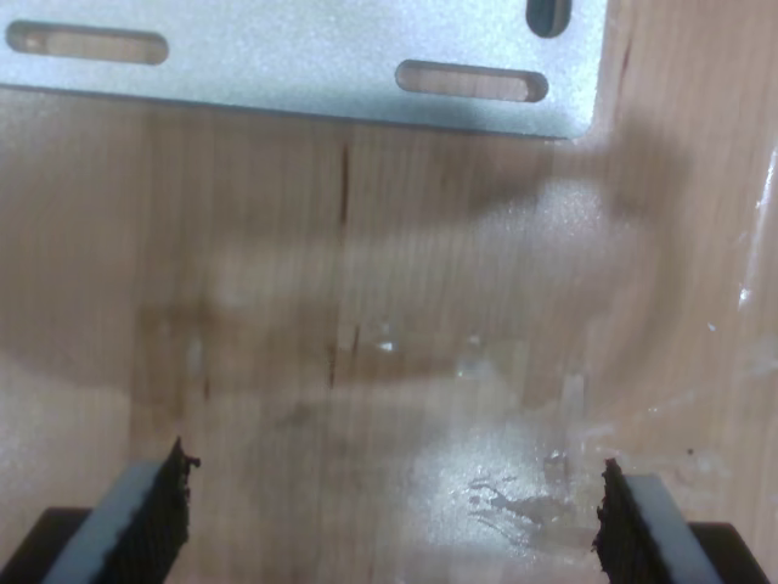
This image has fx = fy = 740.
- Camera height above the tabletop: 15.9 centimeters
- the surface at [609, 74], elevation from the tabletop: 0.0 centimeters
